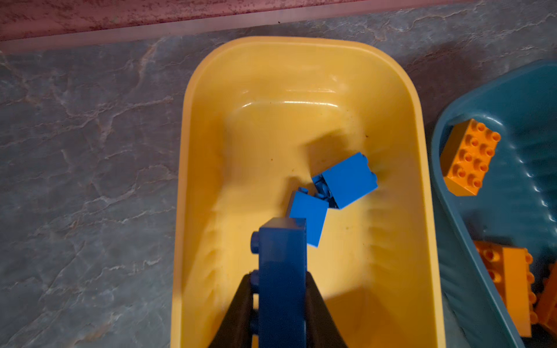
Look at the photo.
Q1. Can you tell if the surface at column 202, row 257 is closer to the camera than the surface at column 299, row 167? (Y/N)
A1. Y

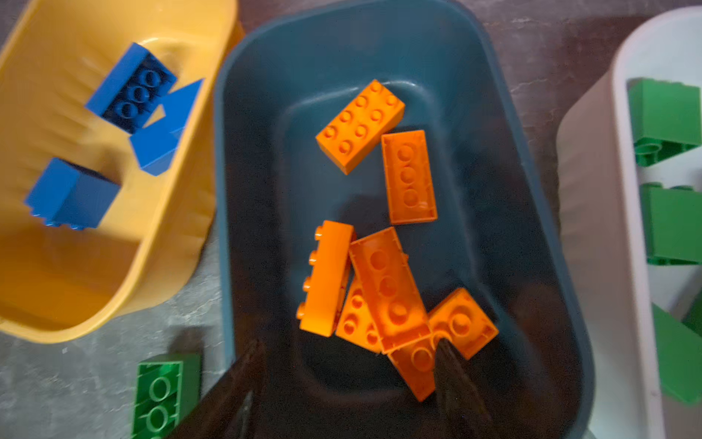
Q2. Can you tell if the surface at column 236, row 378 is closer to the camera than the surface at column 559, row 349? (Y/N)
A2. Y

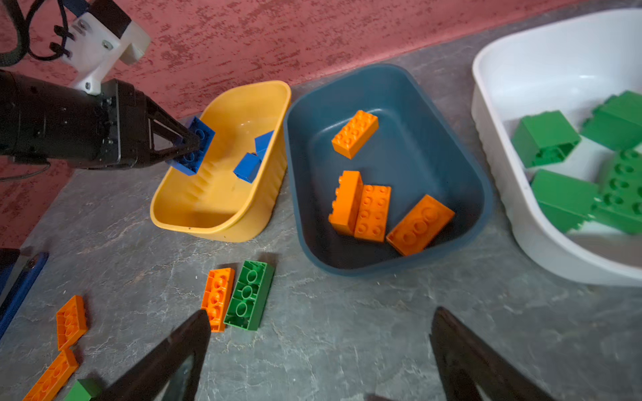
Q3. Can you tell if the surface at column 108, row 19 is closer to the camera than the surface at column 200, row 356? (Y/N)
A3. N

